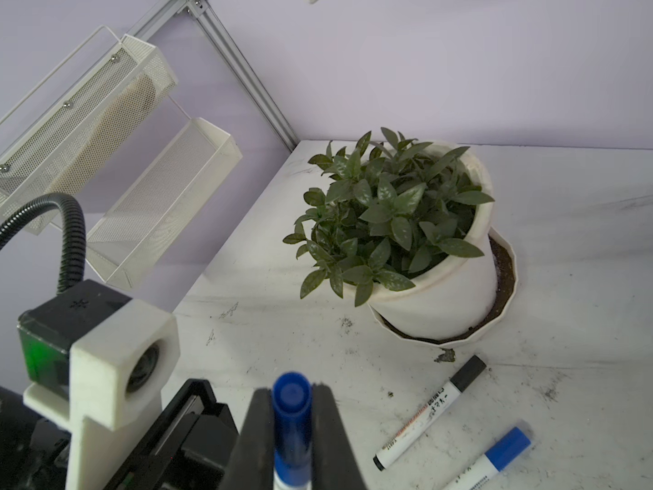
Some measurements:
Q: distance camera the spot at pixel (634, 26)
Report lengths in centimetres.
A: 28.5
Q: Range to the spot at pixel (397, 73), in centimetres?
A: 45.8
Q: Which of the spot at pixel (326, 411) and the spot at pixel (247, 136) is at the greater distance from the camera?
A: spot at pixel (247, 136)
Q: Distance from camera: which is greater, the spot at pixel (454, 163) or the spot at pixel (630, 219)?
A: spot at pixel (630, 219)
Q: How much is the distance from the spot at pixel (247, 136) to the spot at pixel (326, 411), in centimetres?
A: 73.2
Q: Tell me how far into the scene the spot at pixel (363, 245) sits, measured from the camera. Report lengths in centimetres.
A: 25.1
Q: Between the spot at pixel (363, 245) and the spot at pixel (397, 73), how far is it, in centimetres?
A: 32.4
